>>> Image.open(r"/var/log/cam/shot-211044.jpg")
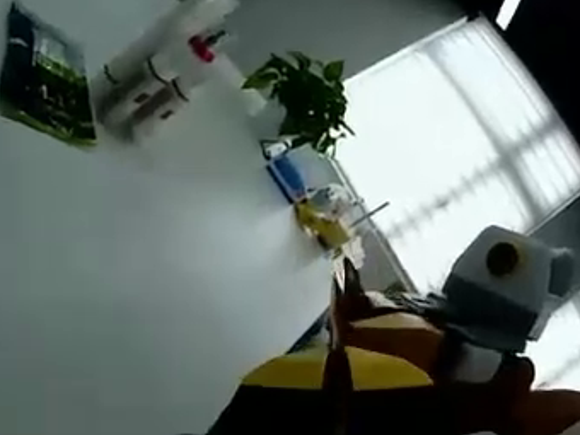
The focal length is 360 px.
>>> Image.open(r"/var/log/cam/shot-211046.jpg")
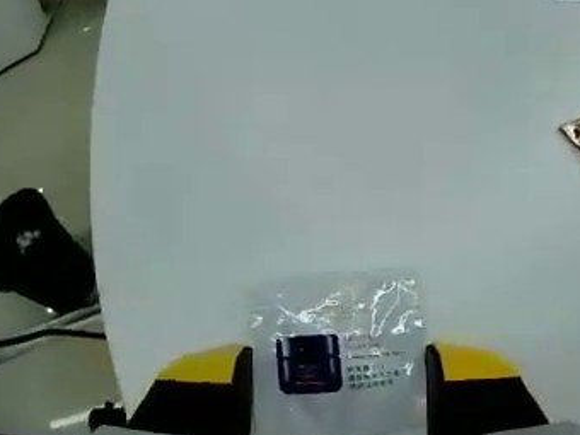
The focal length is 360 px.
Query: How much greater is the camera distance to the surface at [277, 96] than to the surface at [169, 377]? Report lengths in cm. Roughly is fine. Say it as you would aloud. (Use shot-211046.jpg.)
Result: nine centimetres
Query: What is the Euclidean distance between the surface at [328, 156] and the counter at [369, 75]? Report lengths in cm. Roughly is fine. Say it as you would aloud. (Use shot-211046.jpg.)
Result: six centimetres
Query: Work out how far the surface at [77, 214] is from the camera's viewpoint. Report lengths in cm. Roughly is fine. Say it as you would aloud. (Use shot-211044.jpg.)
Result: twenty-four centimetres
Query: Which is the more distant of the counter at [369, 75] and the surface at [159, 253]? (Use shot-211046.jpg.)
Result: the counter at [369, 75]
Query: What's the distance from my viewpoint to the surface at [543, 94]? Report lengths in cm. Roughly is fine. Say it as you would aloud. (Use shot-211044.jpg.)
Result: two hundred twenty-seven centimetres
